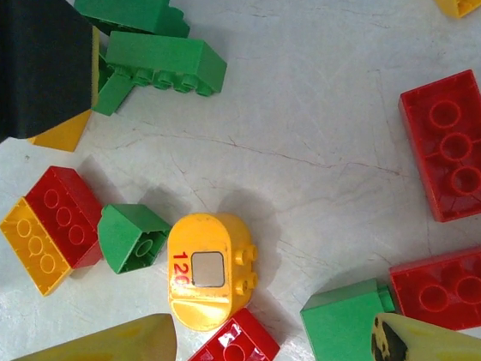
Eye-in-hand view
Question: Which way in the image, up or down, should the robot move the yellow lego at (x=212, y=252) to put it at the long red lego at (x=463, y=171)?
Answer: up

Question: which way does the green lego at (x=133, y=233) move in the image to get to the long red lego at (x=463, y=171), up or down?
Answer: up

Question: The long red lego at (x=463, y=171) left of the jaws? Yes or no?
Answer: No

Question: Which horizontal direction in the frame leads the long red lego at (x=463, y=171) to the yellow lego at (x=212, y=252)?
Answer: left

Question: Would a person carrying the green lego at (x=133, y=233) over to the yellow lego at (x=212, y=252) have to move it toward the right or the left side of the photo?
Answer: right

